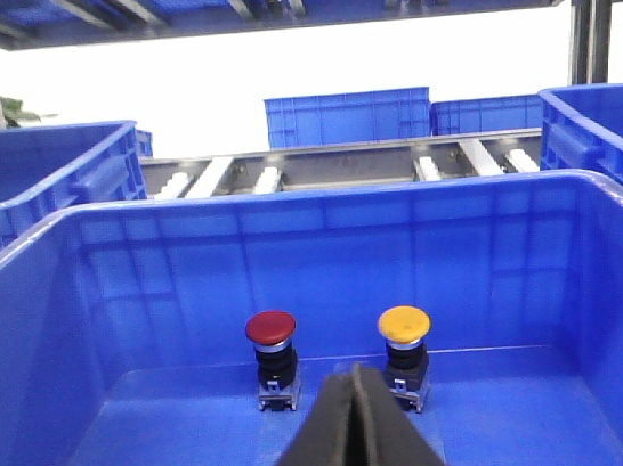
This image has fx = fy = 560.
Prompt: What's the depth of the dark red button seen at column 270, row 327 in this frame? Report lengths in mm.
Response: 432 mm

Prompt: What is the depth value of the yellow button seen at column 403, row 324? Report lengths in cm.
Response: 41.8 cm

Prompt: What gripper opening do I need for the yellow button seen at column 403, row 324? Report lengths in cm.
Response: 3.7 cm

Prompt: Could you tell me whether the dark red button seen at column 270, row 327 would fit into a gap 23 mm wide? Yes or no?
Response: No

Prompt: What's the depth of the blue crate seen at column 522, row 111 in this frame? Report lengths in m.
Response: 1.826 m

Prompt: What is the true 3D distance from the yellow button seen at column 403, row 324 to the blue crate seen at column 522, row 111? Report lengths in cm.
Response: 159.7 cm

